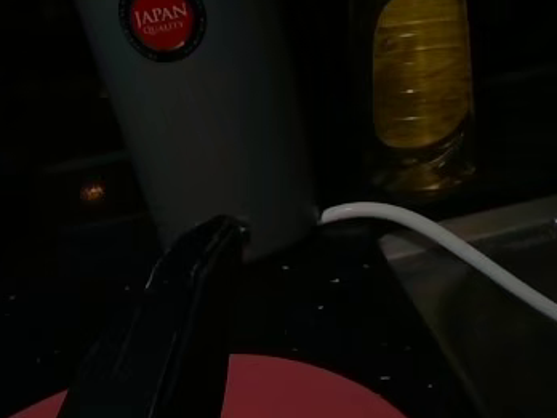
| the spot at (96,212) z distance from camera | 0.506 meters |
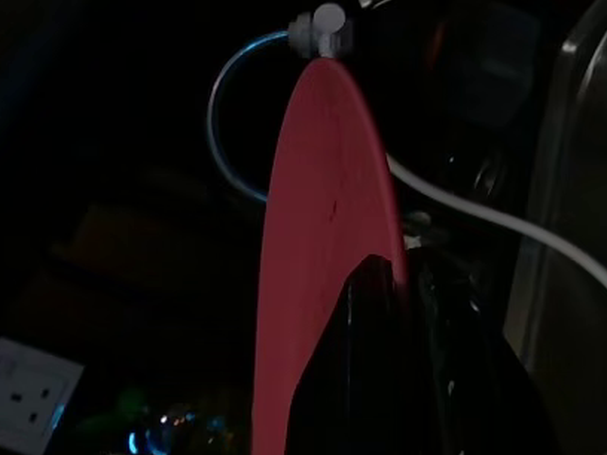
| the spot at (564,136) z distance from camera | 0.544 meters |
